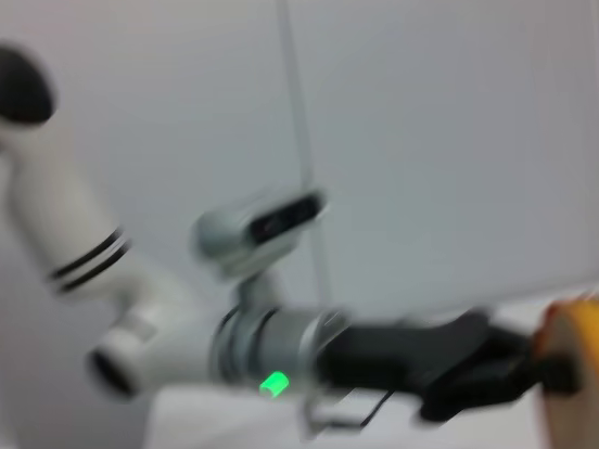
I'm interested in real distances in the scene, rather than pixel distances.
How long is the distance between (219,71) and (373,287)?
14.52 inches

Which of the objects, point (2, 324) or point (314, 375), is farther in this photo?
point (2, 324)

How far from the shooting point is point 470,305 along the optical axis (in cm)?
97.2

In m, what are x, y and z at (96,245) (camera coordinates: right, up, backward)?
(-0.166, -0.017, -0.546)

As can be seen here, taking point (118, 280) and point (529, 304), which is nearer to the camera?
point (118, 280)

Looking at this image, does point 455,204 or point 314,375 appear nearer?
point 314,375

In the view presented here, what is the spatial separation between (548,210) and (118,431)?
685 millimetres

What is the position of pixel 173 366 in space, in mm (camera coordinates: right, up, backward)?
(-104, -117, -552)

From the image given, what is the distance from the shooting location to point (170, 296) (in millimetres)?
581

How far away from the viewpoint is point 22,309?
2.836ft

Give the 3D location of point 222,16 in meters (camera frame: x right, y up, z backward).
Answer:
(-0.099, 0.269, -0.854)

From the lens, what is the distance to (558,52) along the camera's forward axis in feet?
3.06

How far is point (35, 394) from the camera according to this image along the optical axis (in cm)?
88.2

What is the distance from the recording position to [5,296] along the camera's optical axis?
85.9 centimetres

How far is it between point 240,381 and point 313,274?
0.40m

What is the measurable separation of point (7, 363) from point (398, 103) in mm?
620

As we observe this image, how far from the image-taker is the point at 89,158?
86.1cm

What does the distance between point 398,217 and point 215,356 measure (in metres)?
0.46

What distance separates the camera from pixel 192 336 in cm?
54.8

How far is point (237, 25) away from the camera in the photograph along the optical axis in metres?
0.86

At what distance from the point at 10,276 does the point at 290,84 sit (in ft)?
1.43
